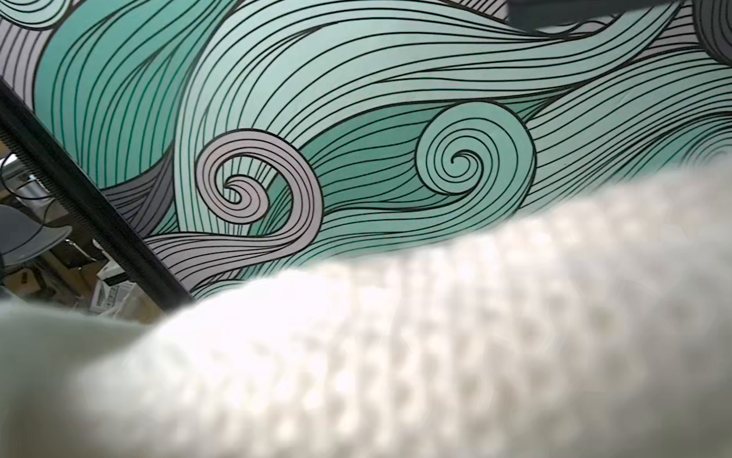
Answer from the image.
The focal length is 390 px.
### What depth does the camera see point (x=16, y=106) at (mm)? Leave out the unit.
506

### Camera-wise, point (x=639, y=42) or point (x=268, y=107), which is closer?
point (x=639, y=42)

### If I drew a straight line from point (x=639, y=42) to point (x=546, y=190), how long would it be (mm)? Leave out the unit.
172

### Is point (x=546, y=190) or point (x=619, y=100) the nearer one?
point (x=619, y=100)

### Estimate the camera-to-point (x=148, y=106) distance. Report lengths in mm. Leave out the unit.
492

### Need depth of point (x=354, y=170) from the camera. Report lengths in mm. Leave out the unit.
499

